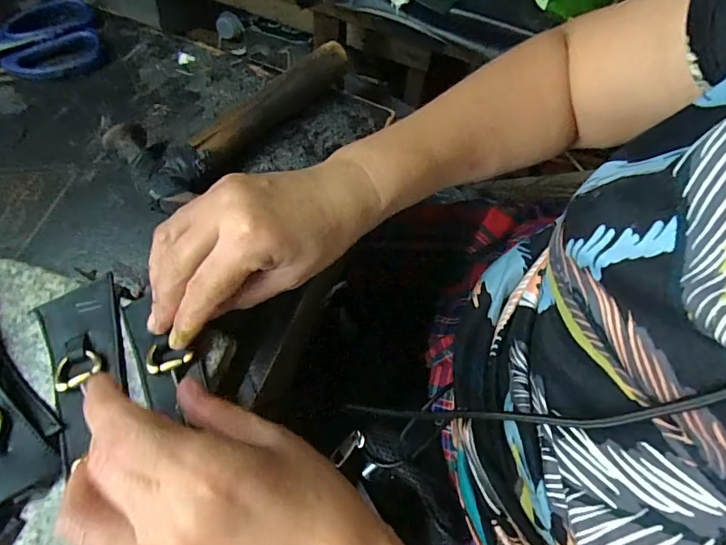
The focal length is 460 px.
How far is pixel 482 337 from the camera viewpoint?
1.092 feet

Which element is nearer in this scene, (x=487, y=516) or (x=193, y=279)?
(x=193, y=279)

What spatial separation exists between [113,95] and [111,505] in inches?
12.43

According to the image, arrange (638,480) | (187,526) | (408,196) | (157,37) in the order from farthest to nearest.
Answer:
(157,37)
(408,196)
(638,480)
(187,526)

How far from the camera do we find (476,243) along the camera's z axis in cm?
48.7

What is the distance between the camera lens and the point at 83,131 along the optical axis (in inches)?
13.93

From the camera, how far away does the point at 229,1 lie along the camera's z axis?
95.4cm

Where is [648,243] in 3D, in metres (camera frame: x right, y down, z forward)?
(0.123, -0.012, 0.197)

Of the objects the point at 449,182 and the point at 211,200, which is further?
the point at 449,182

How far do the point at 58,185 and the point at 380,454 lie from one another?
314 millimetres

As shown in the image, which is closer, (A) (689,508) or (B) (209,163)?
(A) (689,508)

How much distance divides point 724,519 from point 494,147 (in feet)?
0.767

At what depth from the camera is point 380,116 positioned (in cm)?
36.5

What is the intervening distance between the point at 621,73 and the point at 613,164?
0.065 m

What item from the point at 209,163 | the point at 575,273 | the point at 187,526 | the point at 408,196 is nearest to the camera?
the point at 187,526

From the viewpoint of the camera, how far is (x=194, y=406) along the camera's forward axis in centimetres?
21.6

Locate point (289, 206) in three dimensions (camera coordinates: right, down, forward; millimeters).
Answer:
(-39, -35, 240)

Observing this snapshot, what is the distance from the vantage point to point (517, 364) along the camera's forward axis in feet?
0.960

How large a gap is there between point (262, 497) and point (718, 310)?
0.594 ft

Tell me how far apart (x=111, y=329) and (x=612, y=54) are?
33.8 cm

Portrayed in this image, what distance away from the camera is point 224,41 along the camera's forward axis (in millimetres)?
1128

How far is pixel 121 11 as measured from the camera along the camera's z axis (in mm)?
1100

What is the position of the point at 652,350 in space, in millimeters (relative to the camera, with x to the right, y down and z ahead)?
(120, 32, 189)
